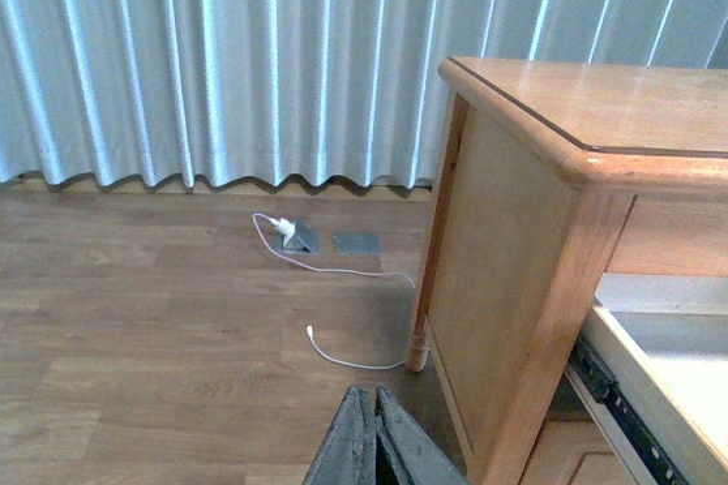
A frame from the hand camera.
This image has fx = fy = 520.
Q: Can you tell me the distance from the gripper's fingers to the drawer at (663, 434)?
A: 32 cm
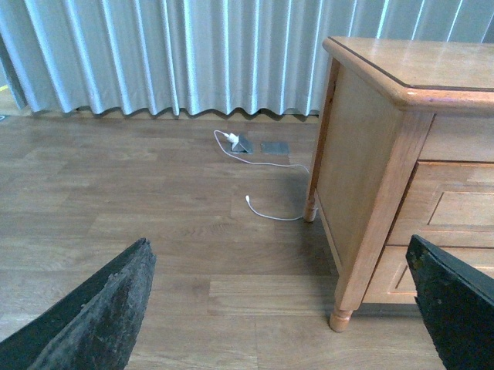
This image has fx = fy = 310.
Q: Can you tell me the distance from the gripper's fingers to the honey-coloured wooden dresser at (402, 169)?
A: 36 cm
